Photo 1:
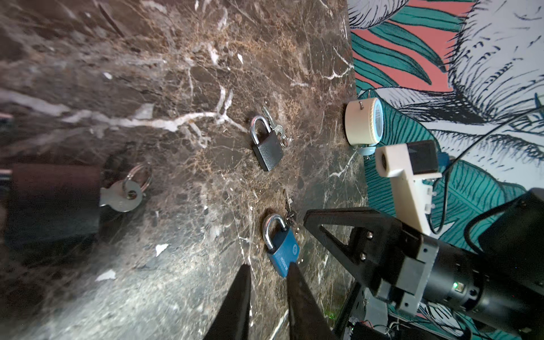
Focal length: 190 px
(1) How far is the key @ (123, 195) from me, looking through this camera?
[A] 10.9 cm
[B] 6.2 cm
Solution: A
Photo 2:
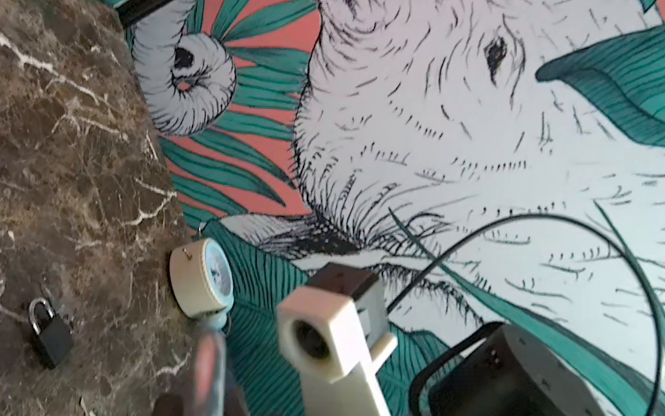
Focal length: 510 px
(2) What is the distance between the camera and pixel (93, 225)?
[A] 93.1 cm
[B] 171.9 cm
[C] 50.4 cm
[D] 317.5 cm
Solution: C
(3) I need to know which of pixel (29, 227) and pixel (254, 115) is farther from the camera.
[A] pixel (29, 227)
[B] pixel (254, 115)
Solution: B
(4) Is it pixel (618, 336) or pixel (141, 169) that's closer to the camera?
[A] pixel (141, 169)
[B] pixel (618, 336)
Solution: A
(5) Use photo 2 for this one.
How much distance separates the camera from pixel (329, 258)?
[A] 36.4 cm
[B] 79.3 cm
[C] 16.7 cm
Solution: B
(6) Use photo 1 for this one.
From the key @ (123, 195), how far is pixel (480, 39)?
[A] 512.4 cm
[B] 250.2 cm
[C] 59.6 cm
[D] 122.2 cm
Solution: C
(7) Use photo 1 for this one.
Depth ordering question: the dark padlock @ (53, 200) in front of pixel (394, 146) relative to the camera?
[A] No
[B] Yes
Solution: B
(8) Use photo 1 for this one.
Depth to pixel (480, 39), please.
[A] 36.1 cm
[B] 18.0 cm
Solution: A
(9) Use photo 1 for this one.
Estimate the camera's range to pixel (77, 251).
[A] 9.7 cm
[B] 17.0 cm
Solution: A
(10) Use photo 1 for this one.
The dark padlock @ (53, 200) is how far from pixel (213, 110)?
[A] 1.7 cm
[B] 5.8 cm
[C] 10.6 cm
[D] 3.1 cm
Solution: C
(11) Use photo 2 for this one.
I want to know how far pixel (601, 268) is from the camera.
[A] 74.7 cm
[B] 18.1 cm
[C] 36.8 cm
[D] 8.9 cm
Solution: A
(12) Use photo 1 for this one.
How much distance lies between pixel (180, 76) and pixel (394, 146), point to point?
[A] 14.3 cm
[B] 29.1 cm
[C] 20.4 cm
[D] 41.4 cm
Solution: C
